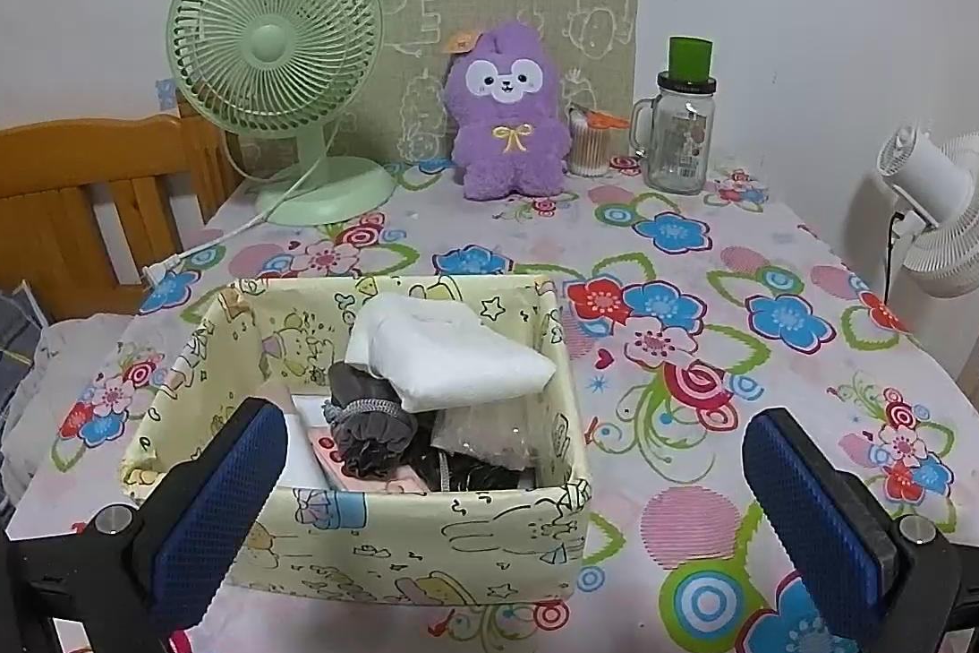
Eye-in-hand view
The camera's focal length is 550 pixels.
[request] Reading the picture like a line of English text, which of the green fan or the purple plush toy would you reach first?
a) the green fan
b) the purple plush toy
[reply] a) the green fan
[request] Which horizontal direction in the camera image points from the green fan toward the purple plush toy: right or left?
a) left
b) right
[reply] b) right
